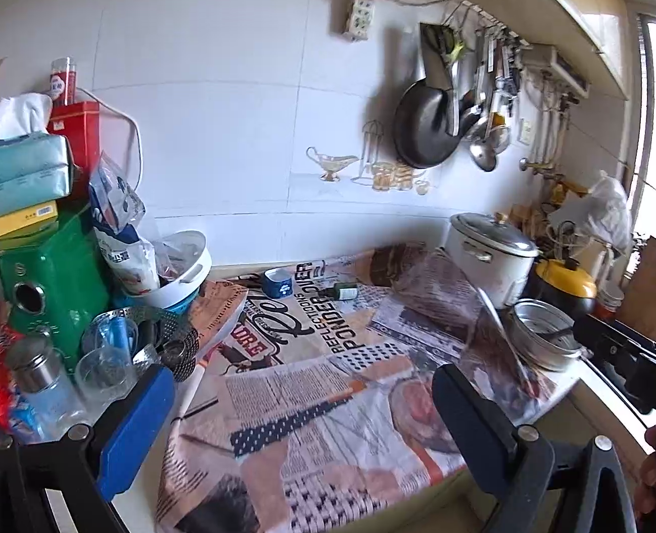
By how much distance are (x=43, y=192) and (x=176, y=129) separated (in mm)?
282

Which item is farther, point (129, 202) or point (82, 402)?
point (129, 202)

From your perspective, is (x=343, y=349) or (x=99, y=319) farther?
(x=343, y=349)

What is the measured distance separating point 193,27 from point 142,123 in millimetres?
213

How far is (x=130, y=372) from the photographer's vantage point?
0.931 feet

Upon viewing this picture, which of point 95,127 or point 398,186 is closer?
point 95,127

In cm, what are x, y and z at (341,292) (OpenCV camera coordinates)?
(2.9, 5.4, 66.1)

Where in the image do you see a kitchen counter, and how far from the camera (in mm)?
(135,519), 207 mm

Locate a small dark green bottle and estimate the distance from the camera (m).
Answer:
(343,290), 0.661 m

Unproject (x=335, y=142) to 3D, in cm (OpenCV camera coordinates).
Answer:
(1.9, -26.9, 63.8)

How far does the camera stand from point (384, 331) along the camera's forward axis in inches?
23.91

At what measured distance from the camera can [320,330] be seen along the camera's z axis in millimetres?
579

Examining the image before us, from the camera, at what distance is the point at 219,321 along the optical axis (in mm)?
547

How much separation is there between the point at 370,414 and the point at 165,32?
2.450 ft

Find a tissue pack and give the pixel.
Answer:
(12,176)

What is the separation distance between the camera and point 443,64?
0.550m

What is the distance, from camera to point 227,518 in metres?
0.245

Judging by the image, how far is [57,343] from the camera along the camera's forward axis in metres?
0.276

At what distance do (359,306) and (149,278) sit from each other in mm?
429

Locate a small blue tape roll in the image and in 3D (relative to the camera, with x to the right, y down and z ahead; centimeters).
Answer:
(278, 282), at (-10.4, 3.4, 64.7)

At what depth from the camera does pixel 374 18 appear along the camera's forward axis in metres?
0.520

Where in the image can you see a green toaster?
(49, 292)
